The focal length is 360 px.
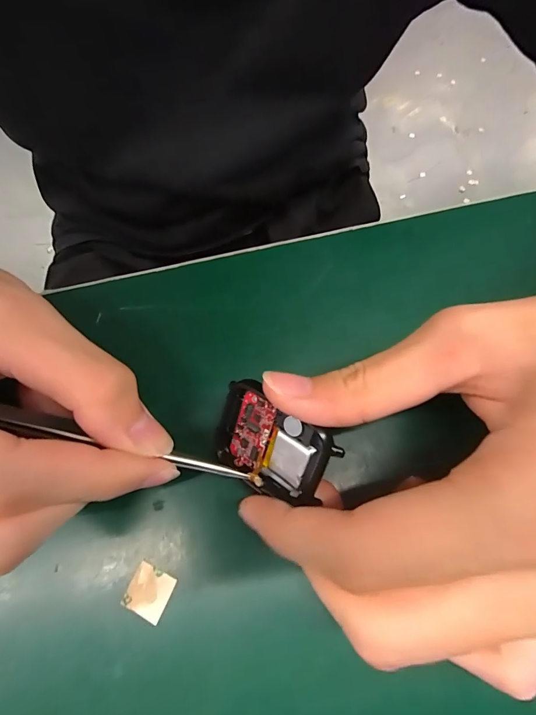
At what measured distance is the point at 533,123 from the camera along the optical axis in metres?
1.226

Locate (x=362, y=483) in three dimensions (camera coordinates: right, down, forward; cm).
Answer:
(4.0, 5.3, 15.1)

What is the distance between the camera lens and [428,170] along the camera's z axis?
3.809ft

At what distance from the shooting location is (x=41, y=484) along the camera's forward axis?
9.5 centimetres

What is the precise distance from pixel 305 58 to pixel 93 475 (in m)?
0.275

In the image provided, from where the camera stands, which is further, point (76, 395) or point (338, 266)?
point (338, 266)

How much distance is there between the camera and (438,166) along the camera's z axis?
1.166 metres

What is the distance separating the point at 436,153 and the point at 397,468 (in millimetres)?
1352

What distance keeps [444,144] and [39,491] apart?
1.455 metres

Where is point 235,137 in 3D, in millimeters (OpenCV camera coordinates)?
(-26, -174, 285)

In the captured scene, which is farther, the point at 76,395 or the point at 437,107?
the point at 437,107

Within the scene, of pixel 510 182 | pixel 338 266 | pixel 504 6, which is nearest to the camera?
pixel 338 266

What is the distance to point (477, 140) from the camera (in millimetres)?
1197

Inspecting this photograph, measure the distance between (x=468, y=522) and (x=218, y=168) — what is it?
31.0 centimetres

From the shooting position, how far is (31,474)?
9.4 centimetres

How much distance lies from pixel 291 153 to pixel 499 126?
134.8cm

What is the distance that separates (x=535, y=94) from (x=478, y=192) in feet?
1.552

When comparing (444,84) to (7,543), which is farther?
(444,84)

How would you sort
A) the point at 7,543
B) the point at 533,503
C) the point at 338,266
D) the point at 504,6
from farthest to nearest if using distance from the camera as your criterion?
the point at 504,6, the point at 338,266, the point at 7,543, the point at 533,503

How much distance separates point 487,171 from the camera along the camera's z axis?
1163 millimetres

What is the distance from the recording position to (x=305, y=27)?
22.1 centimetres

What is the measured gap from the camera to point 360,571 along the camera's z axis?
0.088 meters

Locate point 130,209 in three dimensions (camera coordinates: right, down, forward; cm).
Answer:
(-13.2, -14.2, 34.6)
